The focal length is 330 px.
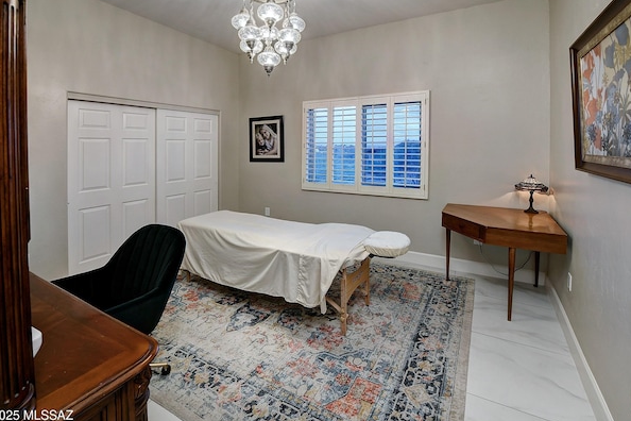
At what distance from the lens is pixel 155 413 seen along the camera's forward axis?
5.76 feet

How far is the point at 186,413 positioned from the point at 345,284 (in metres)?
1.29

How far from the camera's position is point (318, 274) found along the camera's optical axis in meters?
2.43

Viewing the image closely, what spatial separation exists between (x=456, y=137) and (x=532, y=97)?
31.6 inches

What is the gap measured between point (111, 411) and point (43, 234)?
3267mm

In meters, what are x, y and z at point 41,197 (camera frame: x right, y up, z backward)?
(-2.70, 0.13, -3.27)

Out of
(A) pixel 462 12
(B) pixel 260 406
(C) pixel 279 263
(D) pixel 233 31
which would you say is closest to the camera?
(B) pixel 260 406

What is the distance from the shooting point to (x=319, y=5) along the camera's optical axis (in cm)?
352

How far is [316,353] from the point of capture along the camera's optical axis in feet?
7.41

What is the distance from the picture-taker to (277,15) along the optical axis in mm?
2257

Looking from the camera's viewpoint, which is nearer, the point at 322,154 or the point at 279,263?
the point at 279,263

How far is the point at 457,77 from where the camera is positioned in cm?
365

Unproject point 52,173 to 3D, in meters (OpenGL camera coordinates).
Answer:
(-2.65, 0.37, -3.34)

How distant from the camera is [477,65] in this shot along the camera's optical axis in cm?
354

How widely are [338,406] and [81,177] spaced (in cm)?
352

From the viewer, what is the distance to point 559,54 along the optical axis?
2823 mm

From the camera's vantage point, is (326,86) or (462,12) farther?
(326,86)

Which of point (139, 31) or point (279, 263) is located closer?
point (279, 263)

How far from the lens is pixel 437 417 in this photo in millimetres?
1699

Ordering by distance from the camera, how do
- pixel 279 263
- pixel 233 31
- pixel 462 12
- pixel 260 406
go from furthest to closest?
1. pixel 233 31
2. pixel 462 12
3. pixel 279 263
4. pixel 260 406

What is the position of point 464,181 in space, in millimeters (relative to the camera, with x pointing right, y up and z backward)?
(1712, 336, -3714)

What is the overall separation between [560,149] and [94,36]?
4.78m

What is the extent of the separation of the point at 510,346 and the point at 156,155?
435 cm
